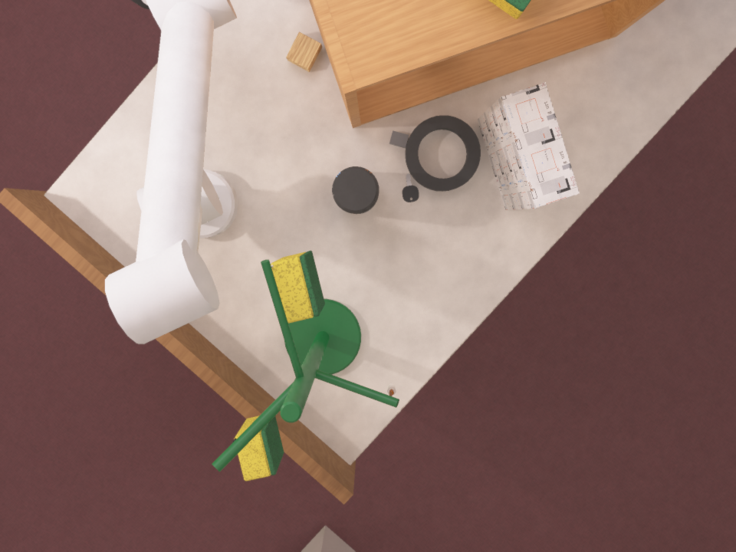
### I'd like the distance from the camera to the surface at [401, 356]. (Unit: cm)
119.4cm

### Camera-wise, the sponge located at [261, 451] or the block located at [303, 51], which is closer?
The sponge

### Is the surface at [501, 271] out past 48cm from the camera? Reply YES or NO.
YES

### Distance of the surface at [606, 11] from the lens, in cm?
112.0cm

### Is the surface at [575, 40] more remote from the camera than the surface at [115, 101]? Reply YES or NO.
NO

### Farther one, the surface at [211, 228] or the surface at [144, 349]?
The surface at [144, 349]

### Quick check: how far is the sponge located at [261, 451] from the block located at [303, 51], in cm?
58.9cm

